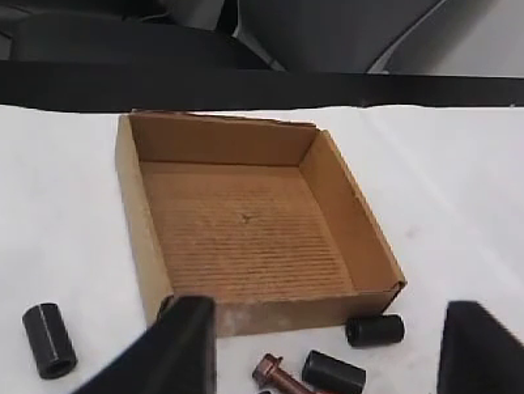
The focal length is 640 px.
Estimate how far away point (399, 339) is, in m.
0.408
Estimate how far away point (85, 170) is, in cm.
42.6
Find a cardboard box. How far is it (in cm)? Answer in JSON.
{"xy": [248, 215], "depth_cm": 45.1}
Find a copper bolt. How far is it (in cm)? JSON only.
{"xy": [265, 373], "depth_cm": 34.8}
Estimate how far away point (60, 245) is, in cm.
37.5
